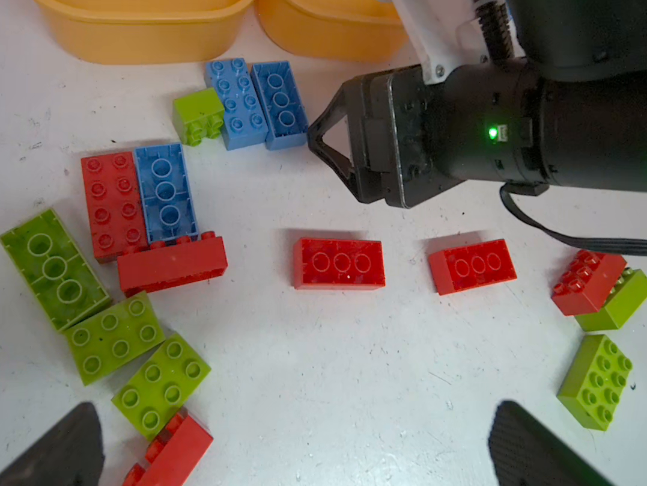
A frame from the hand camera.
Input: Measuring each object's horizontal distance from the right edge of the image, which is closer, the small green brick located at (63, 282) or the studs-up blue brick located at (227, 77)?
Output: the studs-up blue brick
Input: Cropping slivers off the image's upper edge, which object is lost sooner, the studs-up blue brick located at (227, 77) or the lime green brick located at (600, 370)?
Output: the studs-up blue brick
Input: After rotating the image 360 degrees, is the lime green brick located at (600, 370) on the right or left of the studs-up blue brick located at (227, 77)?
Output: right
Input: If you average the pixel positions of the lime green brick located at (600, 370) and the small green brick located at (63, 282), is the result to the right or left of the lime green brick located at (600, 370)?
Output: left
